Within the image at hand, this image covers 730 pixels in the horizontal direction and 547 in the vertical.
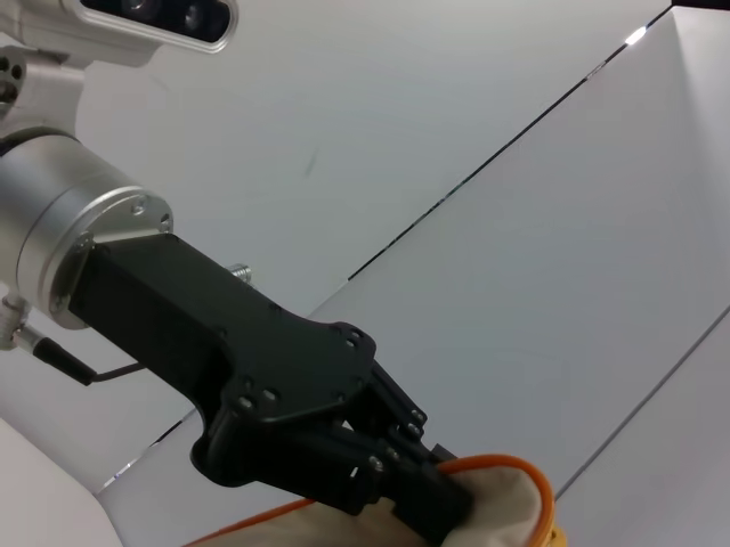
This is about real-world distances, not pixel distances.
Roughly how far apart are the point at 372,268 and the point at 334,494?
0.776 metres

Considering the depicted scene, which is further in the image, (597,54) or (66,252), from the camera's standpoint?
(597,54)

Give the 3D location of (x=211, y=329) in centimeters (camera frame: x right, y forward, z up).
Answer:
(-4.5, 19.4, -1.5)

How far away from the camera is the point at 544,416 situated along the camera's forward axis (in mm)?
698

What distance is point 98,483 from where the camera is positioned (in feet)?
2.804

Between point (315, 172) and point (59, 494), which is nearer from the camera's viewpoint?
point (59, 494)

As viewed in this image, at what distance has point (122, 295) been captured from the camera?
0.204 meters

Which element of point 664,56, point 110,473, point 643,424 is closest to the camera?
point 643,424

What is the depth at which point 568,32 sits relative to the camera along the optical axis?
1013 mm

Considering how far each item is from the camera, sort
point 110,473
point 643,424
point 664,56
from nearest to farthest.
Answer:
1. point 643,424
2. point 110,473
3. point 664,56

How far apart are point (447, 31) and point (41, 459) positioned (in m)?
0.701

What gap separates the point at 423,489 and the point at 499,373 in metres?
0.589

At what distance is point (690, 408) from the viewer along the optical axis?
0.648 meters

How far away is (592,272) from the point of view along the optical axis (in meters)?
0.802

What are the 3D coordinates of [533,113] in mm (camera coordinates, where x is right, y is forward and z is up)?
(241, 1041, 243)

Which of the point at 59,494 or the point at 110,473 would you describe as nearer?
the point at 59,494

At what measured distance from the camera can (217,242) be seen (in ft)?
2.716

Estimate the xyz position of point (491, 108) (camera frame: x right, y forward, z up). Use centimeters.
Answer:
(16.9, 98.7, 23.7)

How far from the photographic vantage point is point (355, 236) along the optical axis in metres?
0.942

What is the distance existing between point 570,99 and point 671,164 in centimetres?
22.4

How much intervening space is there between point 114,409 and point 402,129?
1.649ft

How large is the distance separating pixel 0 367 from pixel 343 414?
661 mm

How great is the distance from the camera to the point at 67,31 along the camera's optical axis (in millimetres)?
214
